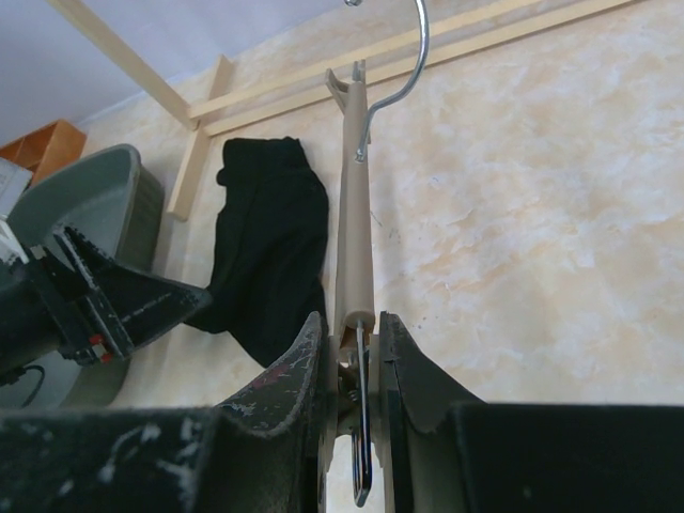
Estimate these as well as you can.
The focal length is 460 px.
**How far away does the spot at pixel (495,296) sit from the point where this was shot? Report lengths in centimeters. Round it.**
around 35 centimeters

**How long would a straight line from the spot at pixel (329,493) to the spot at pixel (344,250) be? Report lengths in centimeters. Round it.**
around 24 centimeters

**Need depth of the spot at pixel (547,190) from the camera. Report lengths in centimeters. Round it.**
around 36 centimeters

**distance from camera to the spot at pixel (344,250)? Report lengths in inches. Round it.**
around 7 inches

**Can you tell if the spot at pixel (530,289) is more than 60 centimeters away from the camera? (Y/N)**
N

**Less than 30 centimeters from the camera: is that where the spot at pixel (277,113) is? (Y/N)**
N

